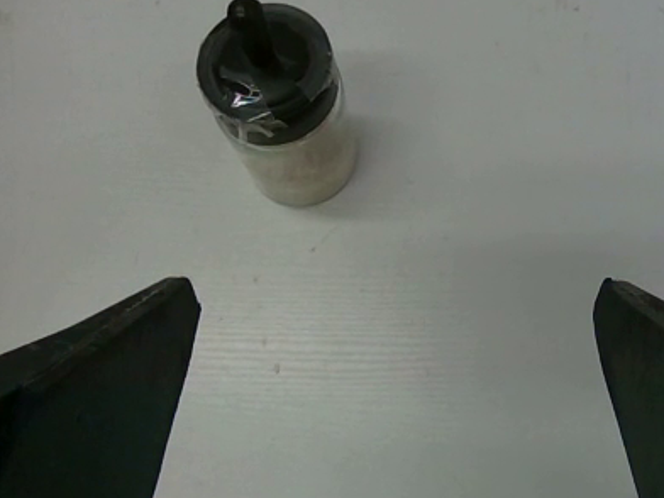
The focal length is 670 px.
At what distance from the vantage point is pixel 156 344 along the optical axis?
13.2 centimetres

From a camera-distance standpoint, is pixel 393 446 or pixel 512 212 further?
pixel 512 212

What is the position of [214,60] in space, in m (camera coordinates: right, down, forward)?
(-0.051, -0.083, 0.293)

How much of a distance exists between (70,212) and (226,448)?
0.17 meters

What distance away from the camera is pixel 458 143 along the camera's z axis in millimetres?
386

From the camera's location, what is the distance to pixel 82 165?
413 mm

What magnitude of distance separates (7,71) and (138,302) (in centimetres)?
37.3

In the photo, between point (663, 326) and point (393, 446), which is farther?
point (393, 446)

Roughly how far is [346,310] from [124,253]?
0.13 m

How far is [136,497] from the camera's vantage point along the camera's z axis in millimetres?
125

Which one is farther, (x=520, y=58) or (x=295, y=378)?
(x=520, y=58)

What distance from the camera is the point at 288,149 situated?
1.025 ft

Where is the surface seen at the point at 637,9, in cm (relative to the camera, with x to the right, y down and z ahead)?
(19.3, -15.1, 39.5)

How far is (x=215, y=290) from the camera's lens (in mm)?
381

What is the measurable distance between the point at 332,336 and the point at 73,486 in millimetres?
266

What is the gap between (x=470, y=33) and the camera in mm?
405

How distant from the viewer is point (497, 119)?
0.39 m

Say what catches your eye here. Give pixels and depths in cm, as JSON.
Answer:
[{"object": "black-lidded jar", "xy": [276, 109], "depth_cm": 28.6}]
